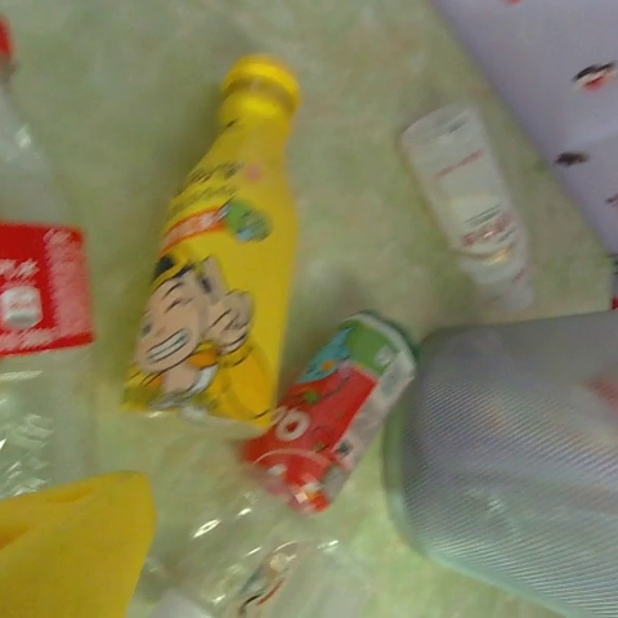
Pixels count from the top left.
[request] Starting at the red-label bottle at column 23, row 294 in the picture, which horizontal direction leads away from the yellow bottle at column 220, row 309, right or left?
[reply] left
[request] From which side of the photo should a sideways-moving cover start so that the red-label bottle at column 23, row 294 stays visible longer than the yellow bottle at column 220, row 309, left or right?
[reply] right
